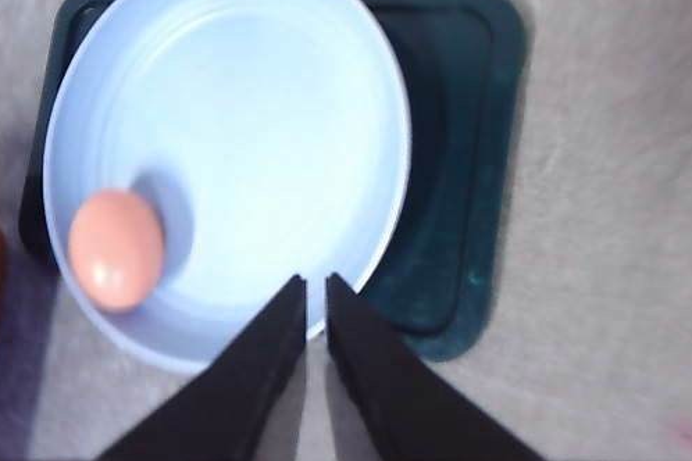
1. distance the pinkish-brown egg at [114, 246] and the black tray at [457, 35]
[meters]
Approximately 0.182 m.
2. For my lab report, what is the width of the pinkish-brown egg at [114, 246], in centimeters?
Approximately 4.4 cm.
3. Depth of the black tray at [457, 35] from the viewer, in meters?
Approximately 0.278 m.
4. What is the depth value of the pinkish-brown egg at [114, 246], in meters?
Approximately 0.289 m.
